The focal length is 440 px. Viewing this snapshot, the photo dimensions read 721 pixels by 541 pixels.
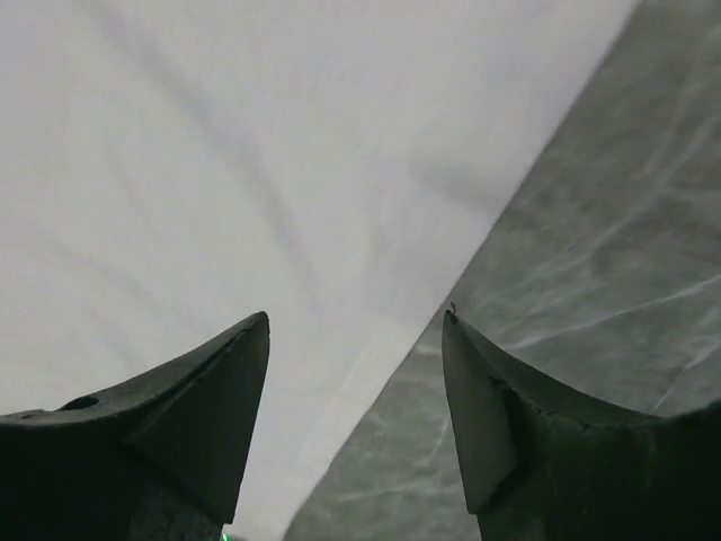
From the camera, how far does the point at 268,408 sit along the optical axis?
1.081ft

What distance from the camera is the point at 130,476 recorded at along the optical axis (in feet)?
0.214

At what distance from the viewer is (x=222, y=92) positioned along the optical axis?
217mm

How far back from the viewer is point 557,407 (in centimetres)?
7.3

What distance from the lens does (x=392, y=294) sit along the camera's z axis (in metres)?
0.269

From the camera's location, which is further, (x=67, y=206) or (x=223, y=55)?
(x=67, y=206)

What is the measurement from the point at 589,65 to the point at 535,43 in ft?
0.089

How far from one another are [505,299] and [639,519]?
0.225m

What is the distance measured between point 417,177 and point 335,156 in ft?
0.145

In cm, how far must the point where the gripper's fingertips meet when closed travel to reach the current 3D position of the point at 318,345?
15.1

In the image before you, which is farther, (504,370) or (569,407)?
(504,370)

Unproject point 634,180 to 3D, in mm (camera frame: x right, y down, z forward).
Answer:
(135, -44, 223)

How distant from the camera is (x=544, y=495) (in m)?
0.064

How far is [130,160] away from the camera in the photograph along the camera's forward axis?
239mm

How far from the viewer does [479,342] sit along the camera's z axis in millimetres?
116

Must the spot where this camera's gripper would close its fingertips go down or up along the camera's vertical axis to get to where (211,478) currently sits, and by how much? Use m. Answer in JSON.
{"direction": "down", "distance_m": 0.028}

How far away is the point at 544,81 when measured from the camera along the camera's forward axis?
0.668 ft

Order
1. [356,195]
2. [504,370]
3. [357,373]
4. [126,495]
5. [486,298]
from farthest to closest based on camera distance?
[357,373] → [486,298] → [356,195] → [504,370] → [126,495]

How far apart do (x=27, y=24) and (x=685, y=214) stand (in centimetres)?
34.0

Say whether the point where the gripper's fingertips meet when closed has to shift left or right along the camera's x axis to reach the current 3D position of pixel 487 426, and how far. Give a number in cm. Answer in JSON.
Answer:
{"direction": "right", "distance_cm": 3.0}

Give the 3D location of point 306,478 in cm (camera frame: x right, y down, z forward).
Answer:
(-5.2, 17.6, 36.9)

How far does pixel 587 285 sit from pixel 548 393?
198 mm

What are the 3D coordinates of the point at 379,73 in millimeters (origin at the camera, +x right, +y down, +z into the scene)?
(5, -91, 207)

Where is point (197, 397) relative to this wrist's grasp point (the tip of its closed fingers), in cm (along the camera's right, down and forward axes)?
(-3.0, 0.8, -5.9)

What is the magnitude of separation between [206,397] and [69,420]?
35 millimetres

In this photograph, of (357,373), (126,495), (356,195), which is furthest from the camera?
(357,373)

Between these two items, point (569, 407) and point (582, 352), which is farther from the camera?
point (582, 352)
